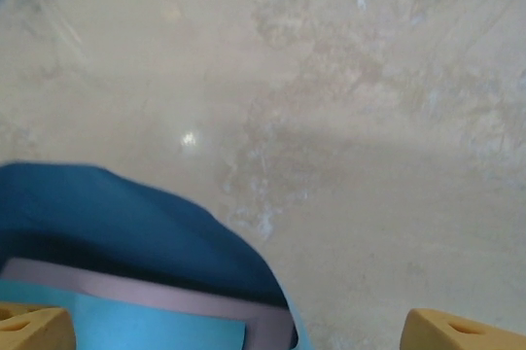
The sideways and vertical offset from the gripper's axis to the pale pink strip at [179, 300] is 2.5 centimetres to the left and 4.4 centimetres down.
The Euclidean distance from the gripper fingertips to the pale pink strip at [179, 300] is 7.5 centimetres.
